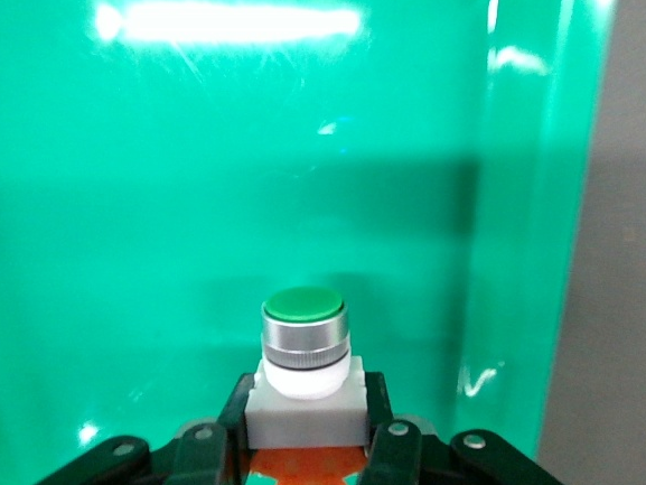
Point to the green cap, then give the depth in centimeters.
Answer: (303, 305), 13.9 cm
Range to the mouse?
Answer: Not in frame
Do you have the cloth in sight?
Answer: No
